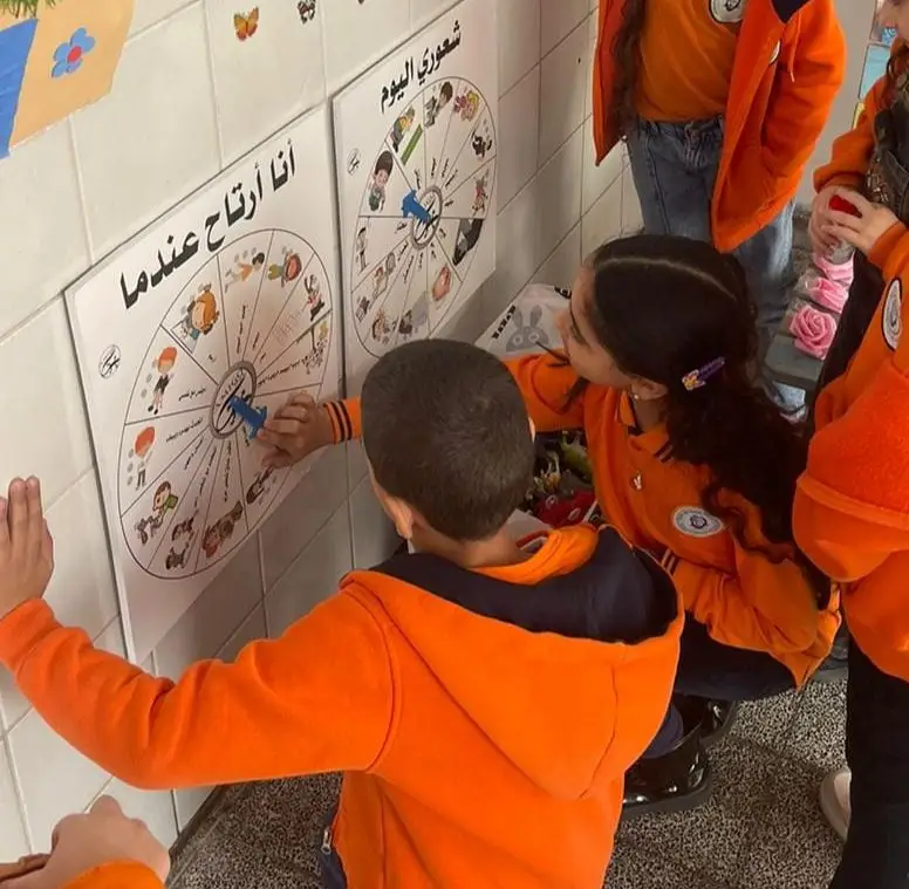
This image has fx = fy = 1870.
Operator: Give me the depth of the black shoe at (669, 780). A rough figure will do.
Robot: 7 feet.
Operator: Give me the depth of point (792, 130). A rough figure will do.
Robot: 8 feet.
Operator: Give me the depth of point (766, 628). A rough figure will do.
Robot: 6 feet.
